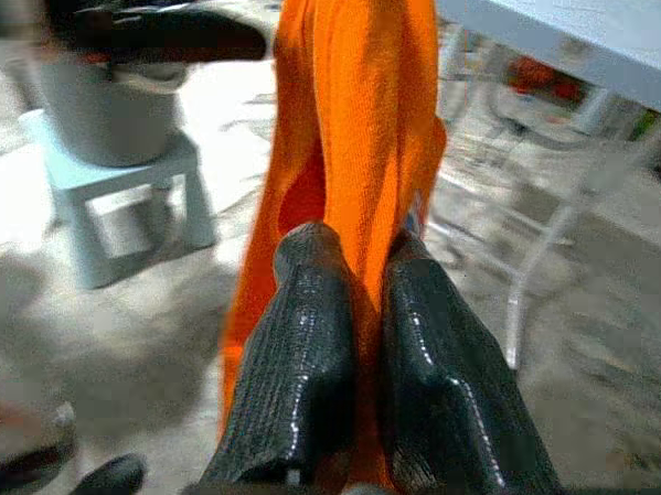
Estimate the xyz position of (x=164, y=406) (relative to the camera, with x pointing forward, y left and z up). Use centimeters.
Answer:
(85.1, 31.5, -30.2)

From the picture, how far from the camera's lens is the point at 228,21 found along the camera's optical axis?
194 millimetres

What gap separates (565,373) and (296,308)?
3.669 feet

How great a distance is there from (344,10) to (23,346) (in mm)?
1015

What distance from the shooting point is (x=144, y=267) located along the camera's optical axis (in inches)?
40.41

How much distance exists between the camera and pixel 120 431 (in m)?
0.815

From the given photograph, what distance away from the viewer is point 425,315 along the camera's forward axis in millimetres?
64

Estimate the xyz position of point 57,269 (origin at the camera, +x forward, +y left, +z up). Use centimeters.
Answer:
(98.6, 60.7, -4.9)

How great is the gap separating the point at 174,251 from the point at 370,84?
3.453 ft

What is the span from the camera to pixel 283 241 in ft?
0.297

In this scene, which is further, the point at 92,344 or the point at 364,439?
the point at 92,344

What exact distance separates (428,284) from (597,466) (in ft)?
3.428

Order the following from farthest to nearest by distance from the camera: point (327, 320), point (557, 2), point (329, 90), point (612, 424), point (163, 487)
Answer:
point (612, 424) > point (163, 487) > point (557, 2) > point (329, 90) > point (327, 320)

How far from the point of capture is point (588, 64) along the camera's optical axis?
517 mm

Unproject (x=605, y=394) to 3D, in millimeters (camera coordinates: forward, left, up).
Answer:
(991, -598, -320)

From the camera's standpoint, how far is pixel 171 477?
78.5 cm

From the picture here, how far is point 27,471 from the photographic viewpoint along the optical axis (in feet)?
1.442

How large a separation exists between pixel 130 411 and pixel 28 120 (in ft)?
2.088

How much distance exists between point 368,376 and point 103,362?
947mm

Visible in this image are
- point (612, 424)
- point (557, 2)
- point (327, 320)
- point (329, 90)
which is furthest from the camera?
point (612, 424)

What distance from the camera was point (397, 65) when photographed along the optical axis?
0.299 feet

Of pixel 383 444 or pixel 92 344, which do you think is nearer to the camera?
pixel 383 444

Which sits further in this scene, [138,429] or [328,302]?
[138,429]
